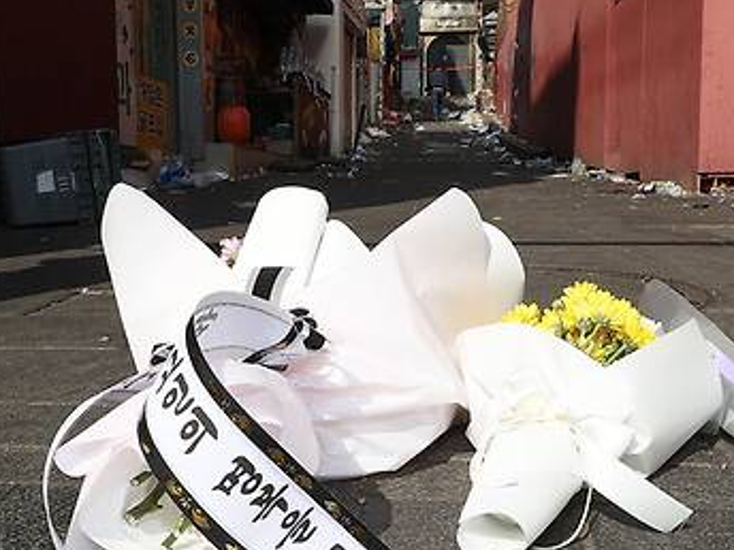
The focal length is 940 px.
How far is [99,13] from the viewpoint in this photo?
7.93 m

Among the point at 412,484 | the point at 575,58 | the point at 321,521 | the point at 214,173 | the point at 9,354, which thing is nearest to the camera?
the point at 321,521

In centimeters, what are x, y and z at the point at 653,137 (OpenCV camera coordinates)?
(249, -120, 828)

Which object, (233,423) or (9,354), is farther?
(9,354)

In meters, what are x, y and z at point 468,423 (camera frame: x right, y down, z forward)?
(0.19, 0.28, 1.80)

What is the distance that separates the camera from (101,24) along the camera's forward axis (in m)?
7.99

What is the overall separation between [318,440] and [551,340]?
17.6 inches

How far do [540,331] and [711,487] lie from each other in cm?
38

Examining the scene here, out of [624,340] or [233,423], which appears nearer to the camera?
[233,423]

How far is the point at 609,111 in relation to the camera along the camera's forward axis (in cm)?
1029

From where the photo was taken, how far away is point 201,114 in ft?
37.3

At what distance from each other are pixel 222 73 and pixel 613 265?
33.2 feet

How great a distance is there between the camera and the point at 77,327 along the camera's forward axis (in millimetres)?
2873

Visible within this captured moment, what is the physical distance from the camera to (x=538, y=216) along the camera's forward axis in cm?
623

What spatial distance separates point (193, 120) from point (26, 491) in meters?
10.1

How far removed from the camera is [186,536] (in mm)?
1286

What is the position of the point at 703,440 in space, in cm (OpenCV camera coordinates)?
(63, 31, 181)

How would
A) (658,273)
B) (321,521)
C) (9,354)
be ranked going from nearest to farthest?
(321,521) < (9,354) < (658,273)

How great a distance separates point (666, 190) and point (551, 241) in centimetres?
324

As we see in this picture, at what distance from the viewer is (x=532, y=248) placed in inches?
179

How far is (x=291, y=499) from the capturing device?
4.05ft

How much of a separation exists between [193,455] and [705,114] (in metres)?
6.40
